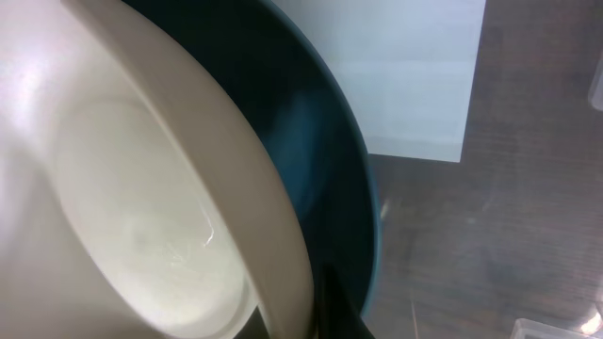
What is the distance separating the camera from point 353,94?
146 mm

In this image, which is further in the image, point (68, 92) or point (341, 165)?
point (341, 165)

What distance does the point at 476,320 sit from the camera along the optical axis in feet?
0.515

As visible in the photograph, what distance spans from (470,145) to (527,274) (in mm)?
67

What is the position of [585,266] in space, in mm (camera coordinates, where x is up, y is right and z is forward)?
(-42, 124, 131)

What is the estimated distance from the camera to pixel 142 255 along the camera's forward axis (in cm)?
13.2

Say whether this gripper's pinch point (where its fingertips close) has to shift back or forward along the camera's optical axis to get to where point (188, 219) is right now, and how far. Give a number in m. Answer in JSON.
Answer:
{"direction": "forward", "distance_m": 0.019}

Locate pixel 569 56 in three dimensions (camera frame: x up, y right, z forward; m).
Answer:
(0.042, 0.101, 0.113)

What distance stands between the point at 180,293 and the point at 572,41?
0.599 feet

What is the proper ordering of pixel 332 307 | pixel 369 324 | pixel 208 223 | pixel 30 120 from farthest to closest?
pixel 369 324, pixel 30 120, pixel 208 223, pixel 332 307

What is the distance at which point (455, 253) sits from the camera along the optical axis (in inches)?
5.94

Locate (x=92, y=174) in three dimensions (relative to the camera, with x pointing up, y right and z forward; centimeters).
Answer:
(-0.3, -8.7, 12.8)

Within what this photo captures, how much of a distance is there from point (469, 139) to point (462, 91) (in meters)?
0.021

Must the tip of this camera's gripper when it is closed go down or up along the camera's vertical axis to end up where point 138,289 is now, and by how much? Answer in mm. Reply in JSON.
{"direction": "down", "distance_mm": 22}

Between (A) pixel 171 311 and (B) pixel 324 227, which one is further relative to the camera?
(B) pixel 324 227

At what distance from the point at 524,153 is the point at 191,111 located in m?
0.133

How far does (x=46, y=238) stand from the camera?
0.486ft

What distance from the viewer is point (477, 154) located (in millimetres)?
134

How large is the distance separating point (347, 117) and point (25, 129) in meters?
0.148

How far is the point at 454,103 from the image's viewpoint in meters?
0.131

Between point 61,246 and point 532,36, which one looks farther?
point 61,246

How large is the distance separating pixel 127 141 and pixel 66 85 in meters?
0.037

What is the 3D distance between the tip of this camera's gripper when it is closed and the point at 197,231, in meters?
0.044

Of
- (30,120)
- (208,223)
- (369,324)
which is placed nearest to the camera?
(208,223)

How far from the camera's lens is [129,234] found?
0.130 meters

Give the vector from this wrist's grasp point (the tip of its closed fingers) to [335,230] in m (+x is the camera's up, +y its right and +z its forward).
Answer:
(0.001, 0.021, 0.074)

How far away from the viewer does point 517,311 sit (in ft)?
0.483
